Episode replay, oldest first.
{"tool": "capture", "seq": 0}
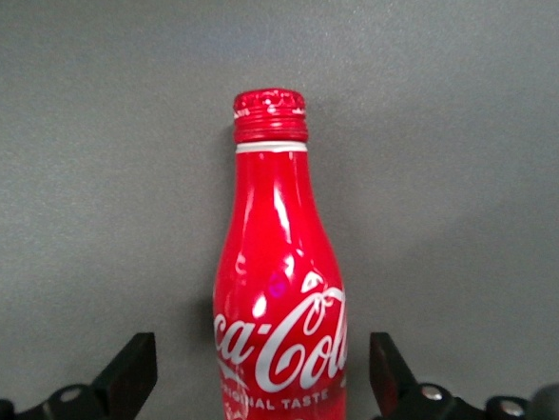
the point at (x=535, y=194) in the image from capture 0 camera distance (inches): 7
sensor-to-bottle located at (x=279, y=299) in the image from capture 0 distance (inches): 5
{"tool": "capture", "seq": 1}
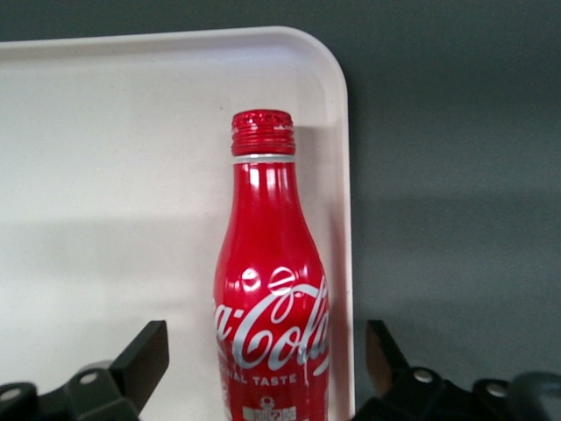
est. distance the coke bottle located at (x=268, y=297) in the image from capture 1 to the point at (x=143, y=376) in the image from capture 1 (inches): 2
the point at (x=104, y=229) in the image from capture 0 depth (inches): 6
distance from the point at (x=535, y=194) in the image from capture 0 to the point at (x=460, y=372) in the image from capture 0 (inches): 4
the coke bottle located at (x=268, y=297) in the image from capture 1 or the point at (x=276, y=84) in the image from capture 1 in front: coke bottle located at (x=268, y=297) in the image from capture 1
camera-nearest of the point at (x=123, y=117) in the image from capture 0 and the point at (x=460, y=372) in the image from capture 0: point at (x=123, y=117) in the image from capture 0
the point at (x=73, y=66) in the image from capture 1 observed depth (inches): 7
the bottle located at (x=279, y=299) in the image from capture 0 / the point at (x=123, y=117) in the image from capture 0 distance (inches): 4
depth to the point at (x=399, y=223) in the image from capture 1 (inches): 7
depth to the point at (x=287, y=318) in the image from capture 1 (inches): 5
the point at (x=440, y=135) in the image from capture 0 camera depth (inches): 7
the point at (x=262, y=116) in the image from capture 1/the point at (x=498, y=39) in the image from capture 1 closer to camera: point at (x=262, y=116) in the image from capture 1
